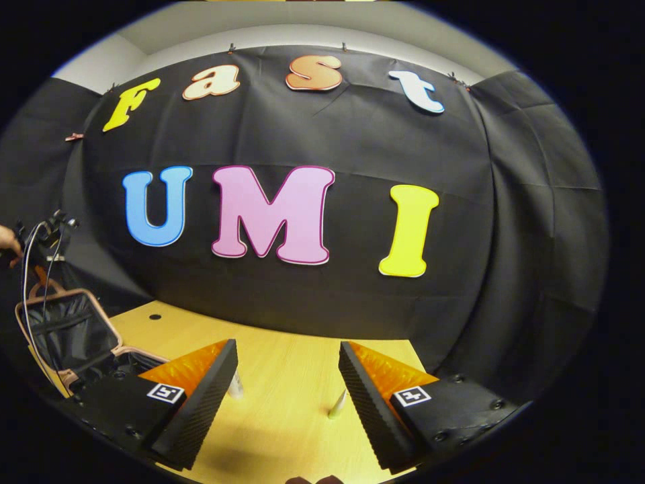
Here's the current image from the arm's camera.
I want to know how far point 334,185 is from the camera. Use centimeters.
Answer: 57.4cm
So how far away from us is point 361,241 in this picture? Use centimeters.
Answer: 59.6cm
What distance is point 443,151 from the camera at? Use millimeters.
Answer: 565mm
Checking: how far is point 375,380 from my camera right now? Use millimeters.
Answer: 87mm
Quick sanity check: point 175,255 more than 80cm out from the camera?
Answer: no
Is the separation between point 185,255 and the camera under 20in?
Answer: no
